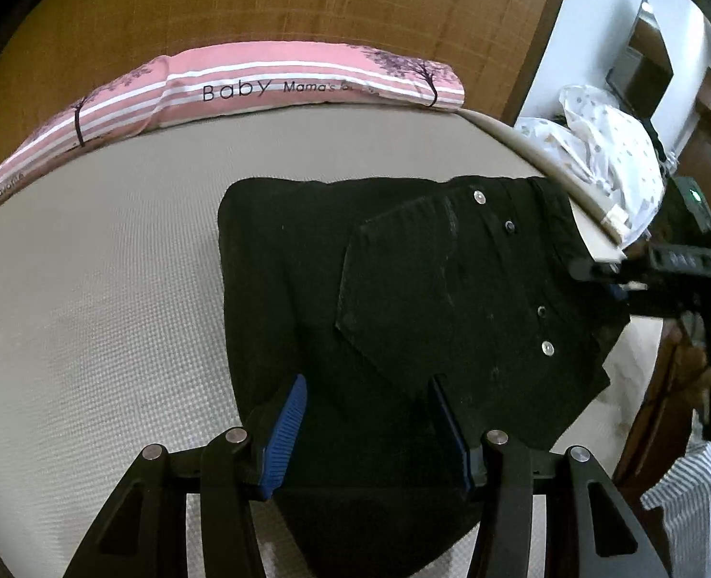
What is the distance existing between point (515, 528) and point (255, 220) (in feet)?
0.532

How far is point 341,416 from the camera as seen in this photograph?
0.378 feet

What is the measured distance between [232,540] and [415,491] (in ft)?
0.273

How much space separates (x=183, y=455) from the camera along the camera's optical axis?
0.065 metres

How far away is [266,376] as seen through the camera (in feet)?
0.395

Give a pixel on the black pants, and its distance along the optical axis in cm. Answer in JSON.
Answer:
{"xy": [412, 313], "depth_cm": 13.9}

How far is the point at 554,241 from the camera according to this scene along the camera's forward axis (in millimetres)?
174

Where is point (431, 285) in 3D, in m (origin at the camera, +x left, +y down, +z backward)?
(-0.039, -0.002, -0.147)

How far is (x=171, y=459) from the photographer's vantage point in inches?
2.47

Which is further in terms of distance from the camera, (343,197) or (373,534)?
(343,197)

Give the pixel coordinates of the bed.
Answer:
(100, 313)

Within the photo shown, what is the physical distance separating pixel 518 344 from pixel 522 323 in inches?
0.52

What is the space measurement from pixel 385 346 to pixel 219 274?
127mm

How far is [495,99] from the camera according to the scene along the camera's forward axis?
64.4 centimetres

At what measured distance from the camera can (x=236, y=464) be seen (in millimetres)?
61

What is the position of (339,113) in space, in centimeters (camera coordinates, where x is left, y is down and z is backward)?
(2.6, -27.1, -39.9)

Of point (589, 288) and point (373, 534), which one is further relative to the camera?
point (589, 288)

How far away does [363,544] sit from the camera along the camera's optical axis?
0.082m

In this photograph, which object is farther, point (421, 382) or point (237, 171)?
point (237, 171)
